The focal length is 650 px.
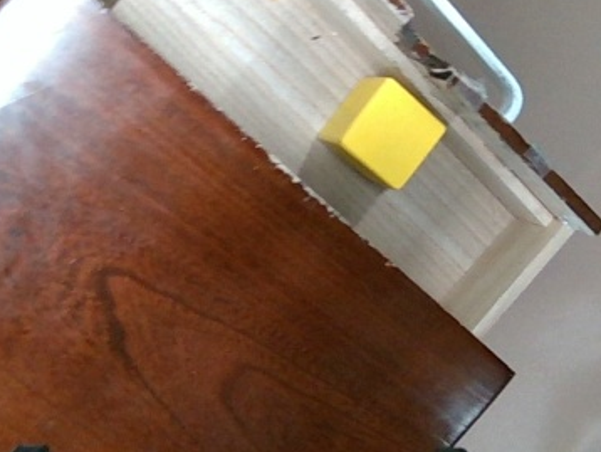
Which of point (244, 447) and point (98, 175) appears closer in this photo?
point (98, 175)

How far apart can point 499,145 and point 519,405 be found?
362 mm

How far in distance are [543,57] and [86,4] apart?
0.428 meters

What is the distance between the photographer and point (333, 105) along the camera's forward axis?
1.383ft

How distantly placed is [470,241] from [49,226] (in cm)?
29.1

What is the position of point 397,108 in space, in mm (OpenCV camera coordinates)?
(56, -69, 380)

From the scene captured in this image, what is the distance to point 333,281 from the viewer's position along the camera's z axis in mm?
351

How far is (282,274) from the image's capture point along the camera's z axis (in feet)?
1.126

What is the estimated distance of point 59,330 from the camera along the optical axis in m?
0.321

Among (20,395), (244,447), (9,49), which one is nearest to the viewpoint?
(9,49)

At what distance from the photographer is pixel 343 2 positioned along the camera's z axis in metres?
0.372

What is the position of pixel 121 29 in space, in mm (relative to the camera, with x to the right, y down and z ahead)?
(-83, -91, 298)

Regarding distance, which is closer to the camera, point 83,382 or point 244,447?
point 83,382

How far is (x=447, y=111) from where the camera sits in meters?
0.400

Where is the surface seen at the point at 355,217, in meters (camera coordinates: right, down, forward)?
(0.037, -0.006, 0.442)

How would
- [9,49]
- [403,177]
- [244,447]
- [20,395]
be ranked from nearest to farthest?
1. [9,49]
2. [20,395]
3. [244,447]
4. [403,177]

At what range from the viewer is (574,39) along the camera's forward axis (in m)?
0.583

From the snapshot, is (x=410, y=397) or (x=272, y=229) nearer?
(x=272, y=229)

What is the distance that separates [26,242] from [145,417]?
111 mm

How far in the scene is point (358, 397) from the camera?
37.1 cm

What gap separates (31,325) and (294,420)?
5.92 inches

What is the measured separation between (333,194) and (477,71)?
12.3 cm

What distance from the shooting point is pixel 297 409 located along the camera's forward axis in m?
0.364
